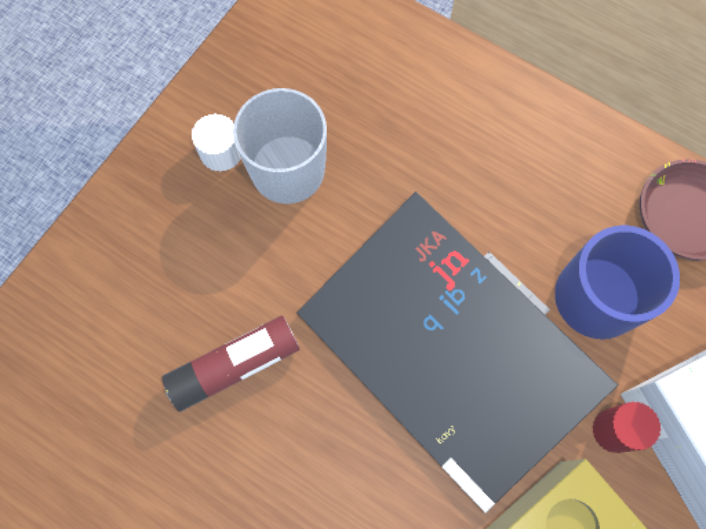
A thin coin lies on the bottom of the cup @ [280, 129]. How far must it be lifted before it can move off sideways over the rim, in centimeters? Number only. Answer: 5
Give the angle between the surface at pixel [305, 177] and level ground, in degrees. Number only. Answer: 87
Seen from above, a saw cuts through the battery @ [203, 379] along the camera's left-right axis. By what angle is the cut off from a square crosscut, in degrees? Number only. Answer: 62
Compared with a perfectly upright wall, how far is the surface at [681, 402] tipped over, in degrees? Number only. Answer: 90
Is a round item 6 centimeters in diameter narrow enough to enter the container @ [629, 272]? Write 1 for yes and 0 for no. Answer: 0
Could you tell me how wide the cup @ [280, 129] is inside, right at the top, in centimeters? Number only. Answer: 5
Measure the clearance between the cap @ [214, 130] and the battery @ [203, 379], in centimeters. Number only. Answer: 10
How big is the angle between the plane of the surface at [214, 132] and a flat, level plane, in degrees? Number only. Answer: 0
